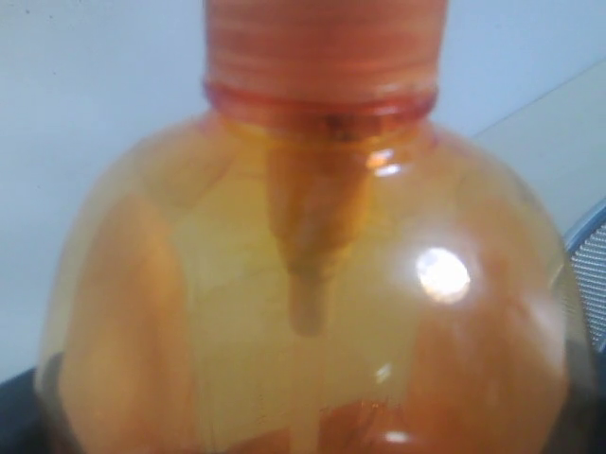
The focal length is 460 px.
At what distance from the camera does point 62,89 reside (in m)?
0.349

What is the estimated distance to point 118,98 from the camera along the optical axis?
0.356 m

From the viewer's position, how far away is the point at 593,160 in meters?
0.316

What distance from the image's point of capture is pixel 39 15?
0.323 m

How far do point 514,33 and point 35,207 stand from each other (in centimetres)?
40.9

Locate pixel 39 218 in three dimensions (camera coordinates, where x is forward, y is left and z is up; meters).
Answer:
(0.387, 0.216, -0.011)

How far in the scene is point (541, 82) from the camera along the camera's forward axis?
0.392 metres

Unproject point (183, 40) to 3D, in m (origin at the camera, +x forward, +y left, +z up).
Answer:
(0.341, 0.086, 0.121)

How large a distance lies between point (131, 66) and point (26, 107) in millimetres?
86

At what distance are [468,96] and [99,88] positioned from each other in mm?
293

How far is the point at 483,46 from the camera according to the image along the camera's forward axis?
37.2 centimetres

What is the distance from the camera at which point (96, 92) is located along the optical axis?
0.352m

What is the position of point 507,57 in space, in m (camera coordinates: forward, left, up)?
(0.378, -0.166, 0.120)

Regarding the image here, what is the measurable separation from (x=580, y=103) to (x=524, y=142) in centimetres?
5.2

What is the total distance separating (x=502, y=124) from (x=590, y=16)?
3.97 inches

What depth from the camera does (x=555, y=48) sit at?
0.378 m

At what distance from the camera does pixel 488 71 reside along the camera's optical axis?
15.04 inches

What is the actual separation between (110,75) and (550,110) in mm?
345
